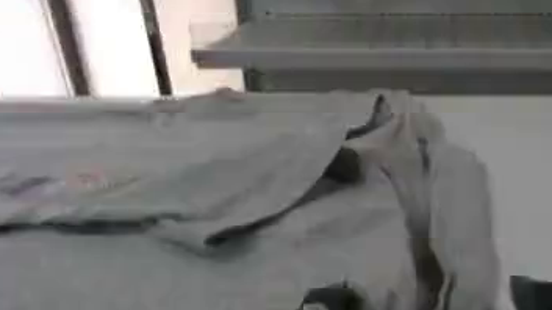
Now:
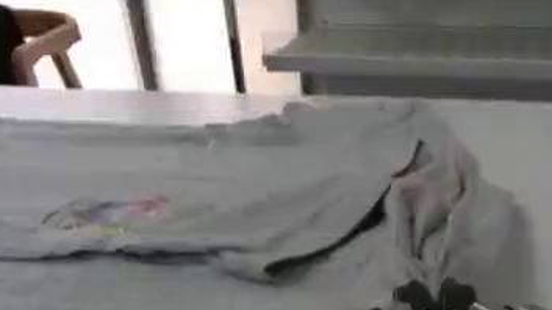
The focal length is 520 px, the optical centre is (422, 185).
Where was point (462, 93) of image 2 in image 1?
[420, 87]
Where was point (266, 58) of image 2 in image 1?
[198, 54]
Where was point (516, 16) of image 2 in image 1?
[476, 2]
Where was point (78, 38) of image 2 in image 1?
out of view
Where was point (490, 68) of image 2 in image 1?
[448, 59]
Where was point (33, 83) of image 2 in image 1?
out of view
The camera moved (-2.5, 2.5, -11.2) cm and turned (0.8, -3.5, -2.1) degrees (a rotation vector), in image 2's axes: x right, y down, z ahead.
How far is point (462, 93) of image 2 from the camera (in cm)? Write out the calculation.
Match in image 1: (420, 87)
Lens distortion: small
Corrected for the turn = (420, 87) rotated by (-0.8, 3.5, 2.1) degrees = (455, 95)
Parallax in x = 455 - 462 = -7 px, too small to triangulate
Depth by eye: about 151.4 cm
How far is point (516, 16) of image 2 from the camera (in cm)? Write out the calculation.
Match in image 1: (476, 2)
Lens distortion: small
Corrected for the turn = (476, 2) rotated by (-0.8, 3.5, 2.1) degrees = (515, 11)
Parallax in y = 11 - 16 = -5 px, too small to triangulate
Depth by eye: about 146.6 cm
